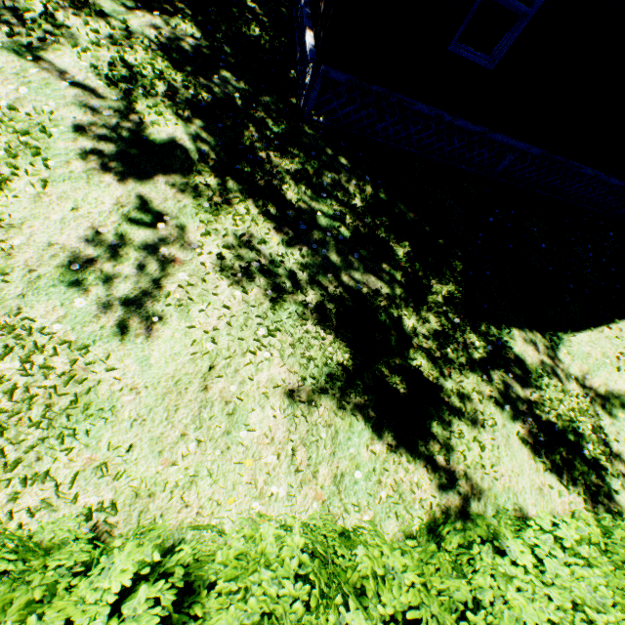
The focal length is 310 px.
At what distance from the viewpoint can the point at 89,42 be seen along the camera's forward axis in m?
5.24

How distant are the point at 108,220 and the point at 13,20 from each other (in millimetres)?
4150

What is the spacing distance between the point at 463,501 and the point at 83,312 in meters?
4.98

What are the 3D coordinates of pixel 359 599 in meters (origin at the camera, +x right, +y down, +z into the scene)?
(0.24, 1.46, 1.59)

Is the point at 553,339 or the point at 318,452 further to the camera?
the point at 553,339

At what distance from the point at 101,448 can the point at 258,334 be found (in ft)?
6.34

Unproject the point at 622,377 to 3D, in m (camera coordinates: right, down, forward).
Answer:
(5.65, 1.18, 5.70)

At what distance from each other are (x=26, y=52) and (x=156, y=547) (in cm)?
698

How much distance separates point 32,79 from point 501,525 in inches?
304

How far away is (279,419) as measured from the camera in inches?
141

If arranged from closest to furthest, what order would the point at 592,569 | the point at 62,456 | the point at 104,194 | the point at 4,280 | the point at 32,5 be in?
the point at 592,569
the point at 62,456
the point at 4,280
the point at 104,194
the point at 32,5

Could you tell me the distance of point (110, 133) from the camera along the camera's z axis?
4.59 meters

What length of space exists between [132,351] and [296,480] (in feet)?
7.41

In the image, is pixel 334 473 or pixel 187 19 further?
pixel 187 19

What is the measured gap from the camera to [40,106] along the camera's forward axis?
4383 millimetres

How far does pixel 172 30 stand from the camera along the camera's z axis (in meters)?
6.26

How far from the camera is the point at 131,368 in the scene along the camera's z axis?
330 cm

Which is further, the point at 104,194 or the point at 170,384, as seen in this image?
the point at 104,194

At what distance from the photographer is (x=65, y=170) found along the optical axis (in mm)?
4074

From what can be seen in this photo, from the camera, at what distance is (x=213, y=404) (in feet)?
11.2

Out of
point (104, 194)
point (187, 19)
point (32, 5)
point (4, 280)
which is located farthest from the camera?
point (187, 19)

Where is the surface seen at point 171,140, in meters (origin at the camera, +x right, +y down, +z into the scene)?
(-2.23, -2.73, 4.94)

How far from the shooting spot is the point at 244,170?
16.8 ft
